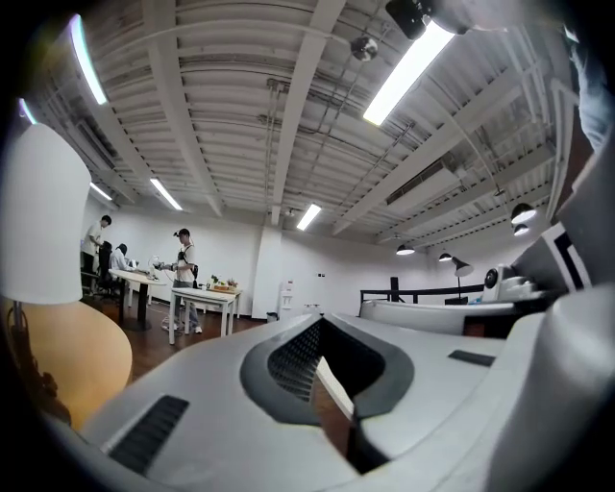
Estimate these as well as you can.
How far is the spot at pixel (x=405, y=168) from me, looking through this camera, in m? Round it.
Close to 2.0 m.
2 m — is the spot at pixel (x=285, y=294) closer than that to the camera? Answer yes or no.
No.
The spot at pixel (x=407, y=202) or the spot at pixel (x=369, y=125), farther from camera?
The spot at pixel (x=407, y=202) is deeper.
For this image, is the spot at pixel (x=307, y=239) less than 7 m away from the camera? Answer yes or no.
Yes.
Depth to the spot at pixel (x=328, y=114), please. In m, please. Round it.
Close to 1.5 m.
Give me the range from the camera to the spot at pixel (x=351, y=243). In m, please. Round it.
About 4.9 m from the camera.
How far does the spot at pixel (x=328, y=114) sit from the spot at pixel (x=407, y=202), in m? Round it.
Estimated: 2.3 m.
